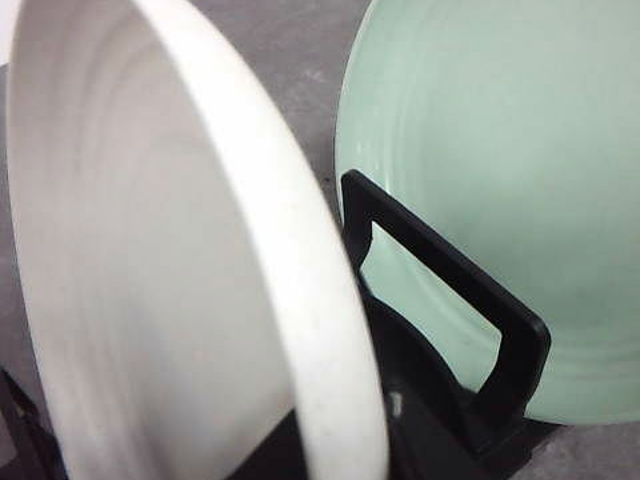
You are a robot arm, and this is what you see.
1. The spot at pixel (x=452, y=44) — depth in metres? Just the number.
0.265
2. What's the camera's distance to the spot at pixel (x=588, y=318) in metres? Just the number.
0.231
3. does the camera sit more than 0.24m from the spot at pixel (x=199, y=264)
Answer yes or no.
no
4. How far back from the lens is the spot at pixel (x=102, y=440) in metres? Just the number.
0.237
5. Can you tell if the spot at pixel (x=202, y=467) is more than 0.28m away from the camera? Answer yes or no.
no
